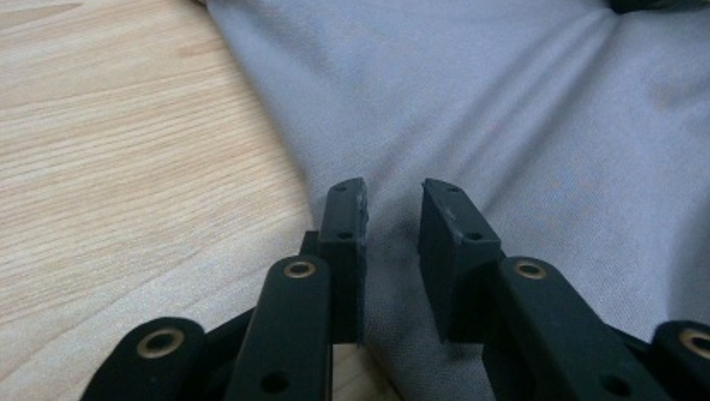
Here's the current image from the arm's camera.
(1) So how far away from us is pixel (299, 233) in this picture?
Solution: approx. 115 millimetres
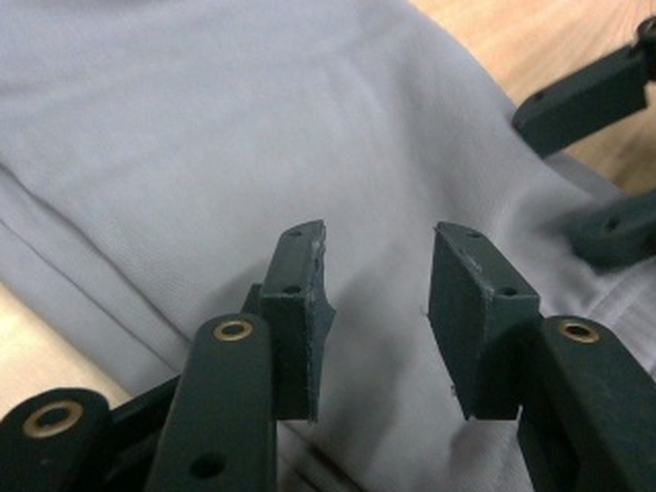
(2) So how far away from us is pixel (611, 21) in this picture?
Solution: approx. 234 millimetres
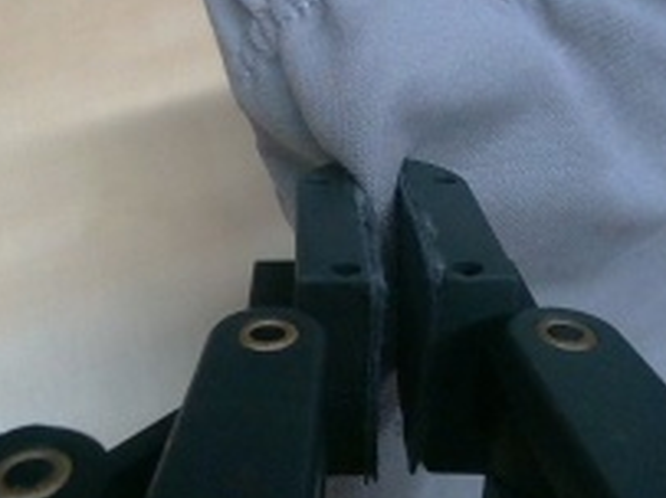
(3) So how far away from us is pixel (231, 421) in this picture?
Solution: approx. 61 millimetres
